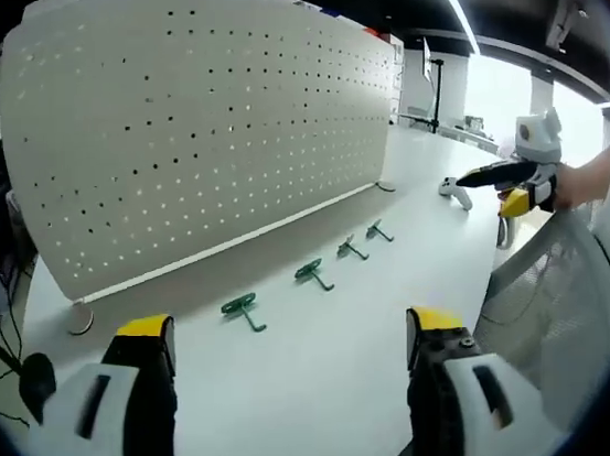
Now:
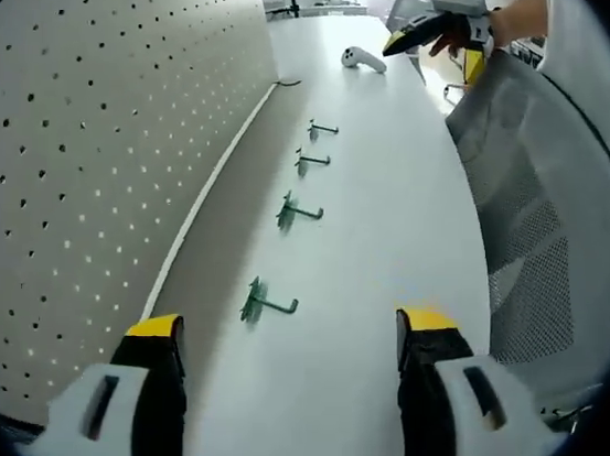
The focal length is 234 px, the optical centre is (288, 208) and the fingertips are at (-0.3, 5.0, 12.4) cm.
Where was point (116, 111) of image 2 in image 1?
[238, 136]
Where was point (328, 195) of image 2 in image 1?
[347, 280]
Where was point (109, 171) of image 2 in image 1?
[212, 168]
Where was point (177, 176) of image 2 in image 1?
[253, 204]
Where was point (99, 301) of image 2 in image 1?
[149, 233]
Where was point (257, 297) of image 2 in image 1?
[244, 308]
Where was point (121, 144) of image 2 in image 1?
[230, 159]
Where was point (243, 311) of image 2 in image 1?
[227, 306]
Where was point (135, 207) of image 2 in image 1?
[213, 201]
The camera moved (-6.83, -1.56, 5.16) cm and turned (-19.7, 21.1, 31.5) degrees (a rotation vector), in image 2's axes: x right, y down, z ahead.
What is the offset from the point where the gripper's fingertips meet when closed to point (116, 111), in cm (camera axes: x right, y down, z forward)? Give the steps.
In image 1: (238, 136)
Lens distortion: too large to triangulate
Estimated depth ~ 15.0 cm
Right of the camera ~ -15.1 cm
Down from the camera ~ -8.5 cm
From the fingertips = (right, down, depth) - fingertips = (-15.1, -8.5, 15.0) - (-0.3, 5.0, 12.4) = (-14.8, -13.5, 2.6) cm
Between the fingers? no
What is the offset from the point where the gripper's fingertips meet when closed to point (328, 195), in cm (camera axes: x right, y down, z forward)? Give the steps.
In image 1: (347, 280)
Lens distortion: too large to triangulate
Estimated depth ~ 27.1 cm
Right of the camera = (x - centre x) * depth / focal length = (328 - 288) * 27.1 / 234 = 4.6 cm
Down from the camera = (y - centre y) * depth / focal length = (195 - 208) * 27.1 / 234 = -1.5 cm
From the fingertips = (right, down, depth) - fingertips = (4.6, -1.5, 27.1) - (-0.3, 5.0, 12.4) = (4.9, -6.5, 14.7) cm
Between the fingers? no
